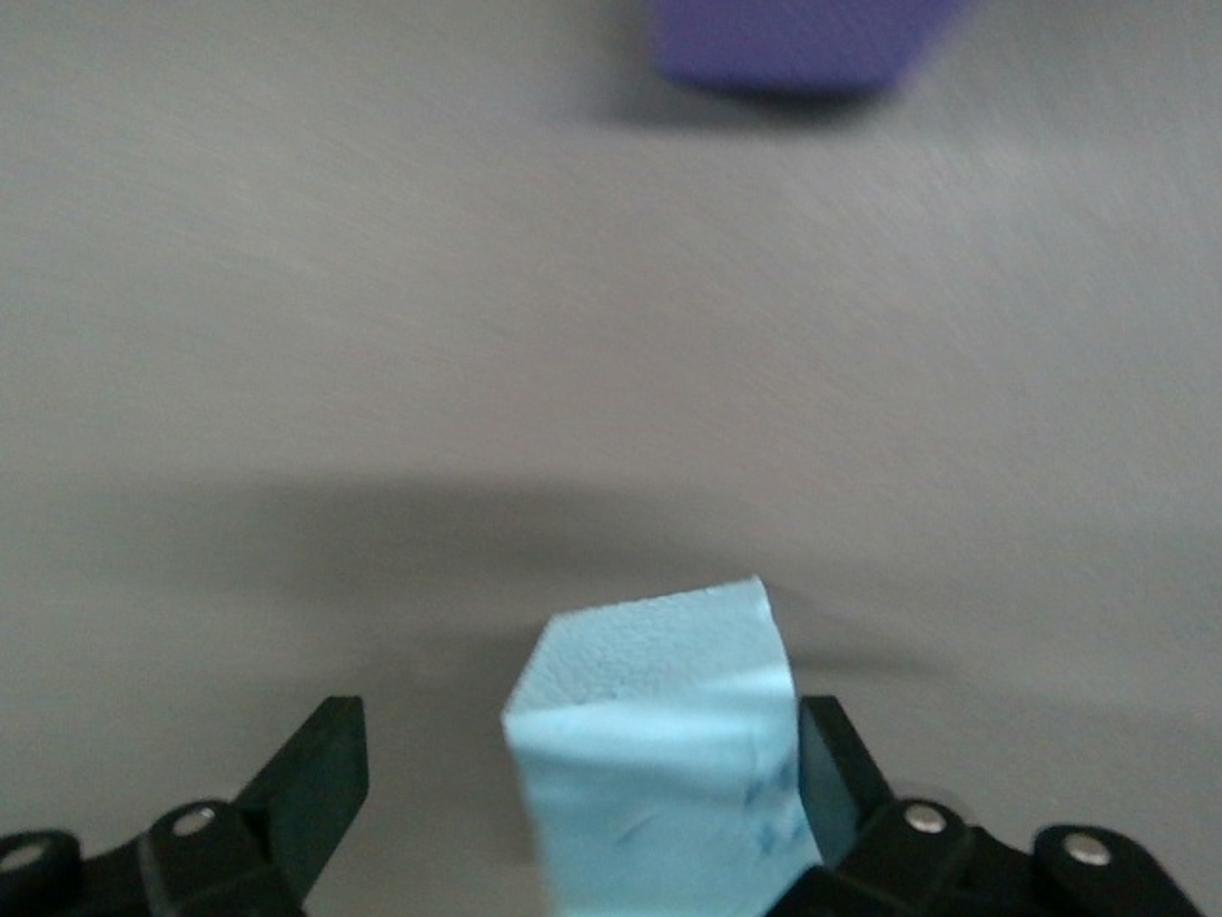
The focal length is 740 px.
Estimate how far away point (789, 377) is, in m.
0.192
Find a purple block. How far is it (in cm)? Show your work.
Pixel: (770, 46)
Endpoints: (653, 47), (927, 47)
Apparent size = 927 - 653 = 274 px
Real size ≈ 6.2 cm
Distance from the camera = focal length · real size / apparent size = 740 · 6.2 / 274 = 16.7 cm
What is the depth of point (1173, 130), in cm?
17.8
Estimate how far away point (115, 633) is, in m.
0.217
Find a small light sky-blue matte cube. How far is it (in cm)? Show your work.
Pixel: (652, 717)
Endpoints: (523, 790), (795, 740)
Apparent size = √((795 - 523)² + (790 - 740)²) = 277 px
Real size ≈ 5.6 cm
Distance from the camera = focal length · real size / apparent size = 740 · 5.6 / 277 = 15.0 cm
